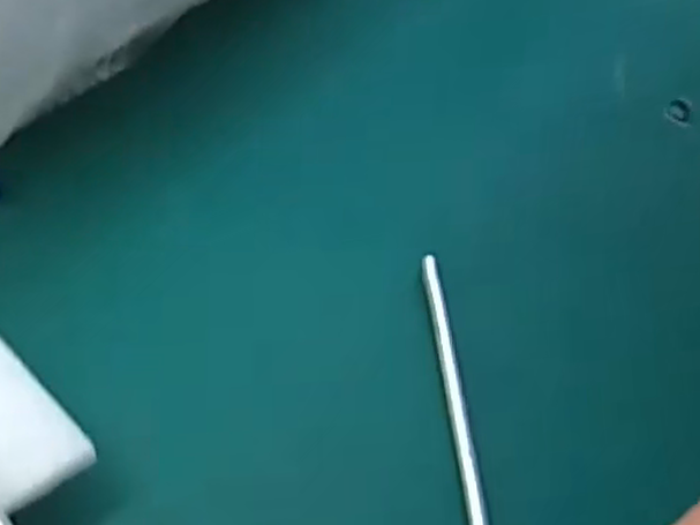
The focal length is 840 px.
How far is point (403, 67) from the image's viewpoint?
0.436 m

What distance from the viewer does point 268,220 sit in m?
0.397

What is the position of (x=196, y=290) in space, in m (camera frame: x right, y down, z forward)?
(-0.066, 0.013, 0.373)

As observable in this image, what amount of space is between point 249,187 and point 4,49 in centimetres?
11.7

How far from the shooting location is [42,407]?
291 millimetres

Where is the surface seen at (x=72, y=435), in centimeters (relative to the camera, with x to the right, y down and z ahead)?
(-9.3, 5.9, 28.8)

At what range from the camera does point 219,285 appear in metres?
0.376

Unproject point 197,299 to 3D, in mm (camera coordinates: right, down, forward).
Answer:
(-65, 16, 370)

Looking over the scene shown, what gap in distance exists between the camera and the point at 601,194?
1.407 feet

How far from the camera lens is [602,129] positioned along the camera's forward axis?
42.6cm

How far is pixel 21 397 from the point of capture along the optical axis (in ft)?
0.958

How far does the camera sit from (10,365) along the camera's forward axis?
0.987 ft

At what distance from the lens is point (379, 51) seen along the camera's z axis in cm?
44.1
